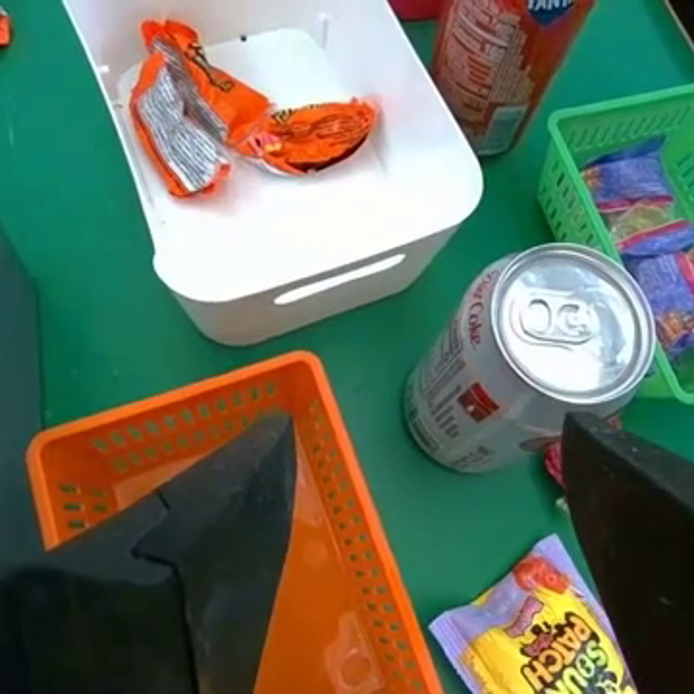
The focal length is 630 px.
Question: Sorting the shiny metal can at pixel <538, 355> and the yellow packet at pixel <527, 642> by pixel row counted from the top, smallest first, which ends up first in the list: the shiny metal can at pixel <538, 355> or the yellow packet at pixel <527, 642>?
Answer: The shiny metal can.

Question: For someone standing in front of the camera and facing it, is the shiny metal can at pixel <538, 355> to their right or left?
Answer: Left.

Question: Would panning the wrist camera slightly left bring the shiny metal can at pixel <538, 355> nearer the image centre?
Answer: No.

